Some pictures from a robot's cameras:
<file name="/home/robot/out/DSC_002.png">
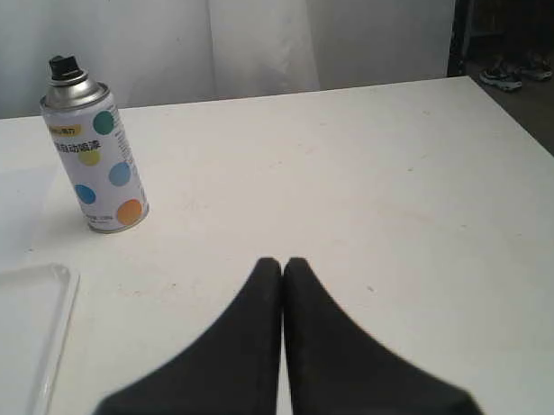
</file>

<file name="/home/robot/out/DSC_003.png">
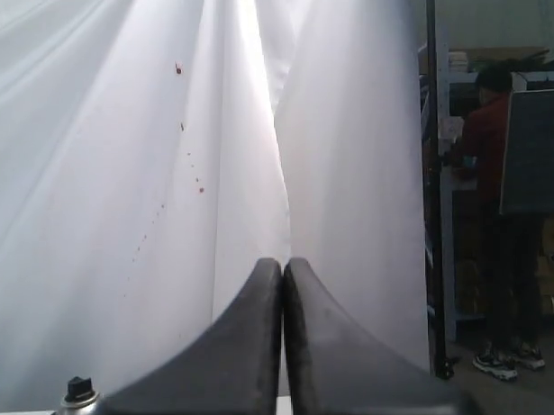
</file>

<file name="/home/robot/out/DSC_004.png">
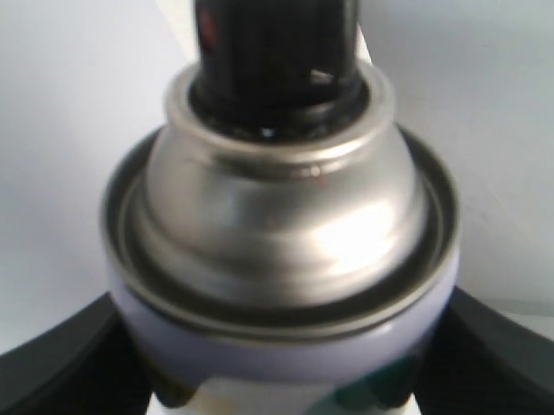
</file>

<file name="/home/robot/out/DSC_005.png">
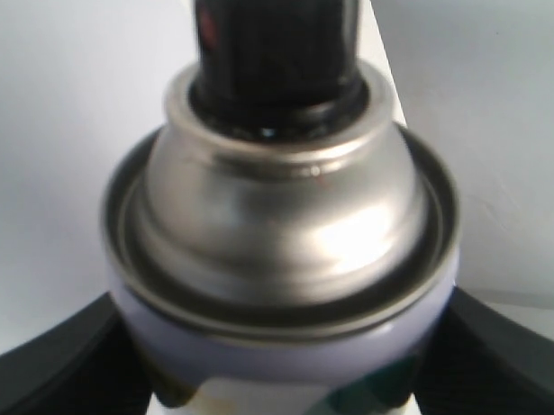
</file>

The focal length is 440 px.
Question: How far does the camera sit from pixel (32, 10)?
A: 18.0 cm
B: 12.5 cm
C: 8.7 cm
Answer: A

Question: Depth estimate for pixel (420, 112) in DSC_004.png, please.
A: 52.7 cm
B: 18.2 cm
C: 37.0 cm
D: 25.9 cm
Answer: A

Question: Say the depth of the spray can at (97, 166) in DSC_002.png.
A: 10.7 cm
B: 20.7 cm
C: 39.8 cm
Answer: C

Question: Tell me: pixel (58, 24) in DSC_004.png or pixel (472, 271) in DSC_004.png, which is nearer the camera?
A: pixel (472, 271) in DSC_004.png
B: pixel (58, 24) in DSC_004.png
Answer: B

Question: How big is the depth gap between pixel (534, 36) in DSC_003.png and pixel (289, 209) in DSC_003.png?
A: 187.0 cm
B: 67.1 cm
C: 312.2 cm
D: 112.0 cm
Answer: D

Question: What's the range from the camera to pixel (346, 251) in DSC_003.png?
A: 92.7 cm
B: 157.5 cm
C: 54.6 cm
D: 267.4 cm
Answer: A

